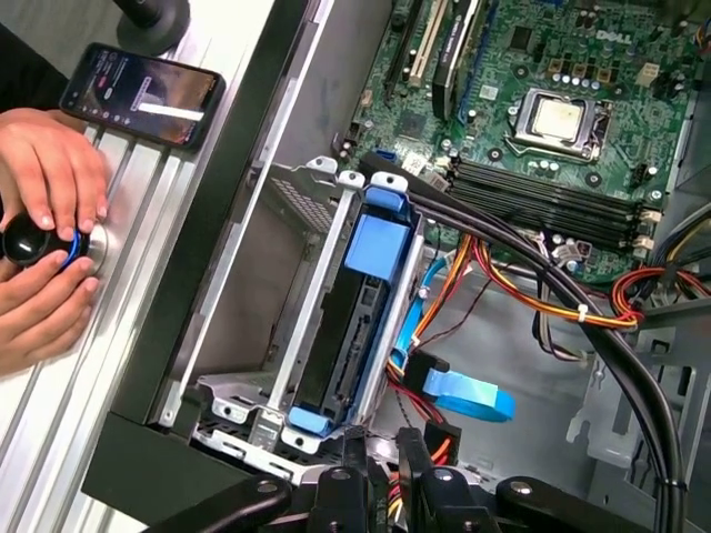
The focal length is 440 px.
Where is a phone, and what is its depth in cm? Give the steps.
Pixel: (139, 90)
Endpoints: (130, 133), (153, 57)
Span in the image = √((153 - 130)² + (133 - 57)²) = 79 px
Physical span ≈ 8.0 cm
Distance = focal length · physical span / span in the image = 440 · 8.0 / 79 = 44.6 cm
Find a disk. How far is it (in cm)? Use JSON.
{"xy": [369, 238], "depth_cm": 20.1}
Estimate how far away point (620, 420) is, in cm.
25.8
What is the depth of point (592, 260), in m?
0.319
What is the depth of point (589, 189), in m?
0.329
